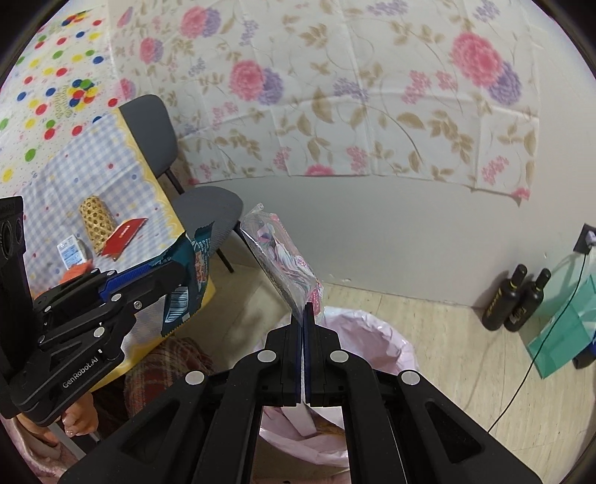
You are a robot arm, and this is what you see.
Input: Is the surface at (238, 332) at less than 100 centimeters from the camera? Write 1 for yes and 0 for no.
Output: 1
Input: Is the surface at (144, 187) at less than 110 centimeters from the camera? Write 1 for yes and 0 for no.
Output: 1
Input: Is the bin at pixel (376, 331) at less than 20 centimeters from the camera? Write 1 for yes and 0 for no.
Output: 0
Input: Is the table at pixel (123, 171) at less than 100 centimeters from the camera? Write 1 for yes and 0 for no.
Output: 1
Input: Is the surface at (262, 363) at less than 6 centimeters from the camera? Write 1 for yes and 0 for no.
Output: 0
